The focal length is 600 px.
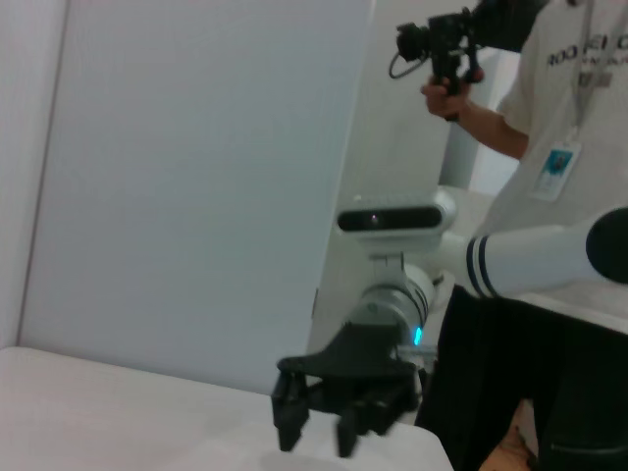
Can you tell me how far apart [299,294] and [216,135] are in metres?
0.24

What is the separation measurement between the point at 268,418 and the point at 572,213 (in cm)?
58.6

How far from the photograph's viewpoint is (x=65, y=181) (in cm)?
77.9

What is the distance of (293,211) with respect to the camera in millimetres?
791

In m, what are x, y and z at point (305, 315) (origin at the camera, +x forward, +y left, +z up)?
(0.806, 0.003, -0.104)

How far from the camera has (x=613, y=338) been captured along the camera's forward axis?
0.89 meters

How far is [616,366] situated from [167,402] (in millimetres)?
640

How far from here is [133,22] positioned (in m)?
0.77

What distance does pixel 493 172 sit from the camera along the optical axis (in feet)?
6.27

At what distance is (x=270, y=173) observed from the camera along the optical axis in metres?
0.79

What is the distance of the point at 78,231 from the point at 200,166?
0.18 meters

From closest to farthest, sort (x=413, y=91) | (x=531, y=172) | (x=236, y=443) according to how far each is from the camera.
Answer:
(x=236, y=443)
(x=531, y=172)
(x=413, y=91)

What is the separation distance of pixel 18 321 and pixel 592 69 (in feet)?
3.26

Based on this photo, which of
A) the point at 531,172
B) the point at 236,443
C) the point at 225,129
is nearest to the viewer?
the point at 236,443

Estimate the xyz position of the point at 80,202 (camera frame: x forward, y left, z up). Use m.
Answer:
(0.782, 0.295, 0.047)

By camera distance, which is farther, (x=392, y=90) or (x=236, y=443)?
(x=392, y=90)

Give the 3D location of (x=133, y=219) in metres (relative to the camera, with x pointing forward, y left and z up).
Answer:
(0.787, 0.228, 0.025)

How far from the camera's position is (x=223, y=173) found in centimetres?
78.5

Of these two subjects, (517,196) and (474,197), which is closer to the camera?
(517,196)

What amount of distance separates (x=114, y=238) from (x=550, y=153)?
0.74 m

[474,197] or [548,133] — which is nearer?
[548,133]

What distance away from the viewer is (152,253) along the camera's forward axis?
79.2cm

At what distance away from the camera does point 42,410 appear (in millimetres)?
656
